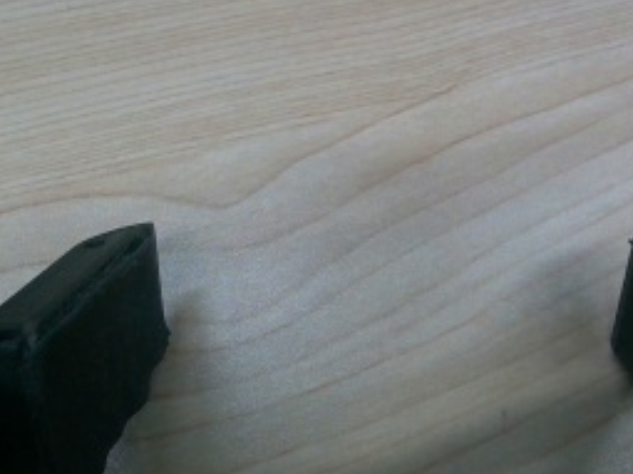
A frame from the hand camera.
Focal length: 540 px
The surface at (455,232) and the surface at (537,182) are 2.3 centimeters apart.
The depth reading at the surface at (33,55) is 13.7 centimeters.
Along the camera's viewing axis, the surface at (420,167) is 12.1 centimeters out.
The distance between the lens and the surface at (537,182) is 11.9 centimeters.
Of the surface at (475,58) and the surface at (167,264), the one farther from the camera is the surface at (475,58).
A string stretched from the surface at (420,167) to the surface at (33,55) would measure 10.0 centimeters.
